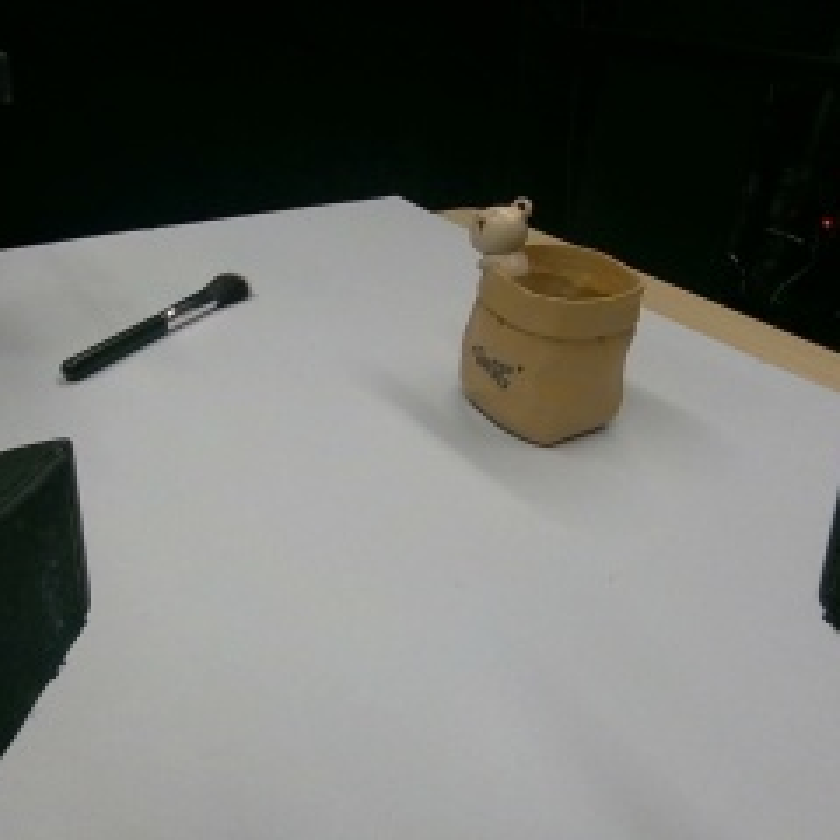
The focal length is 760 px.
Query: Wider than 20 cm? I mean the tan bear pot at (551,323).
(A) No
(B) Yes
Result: A
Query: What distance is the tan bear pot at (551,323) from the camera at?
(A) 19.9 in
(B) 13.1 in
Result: B
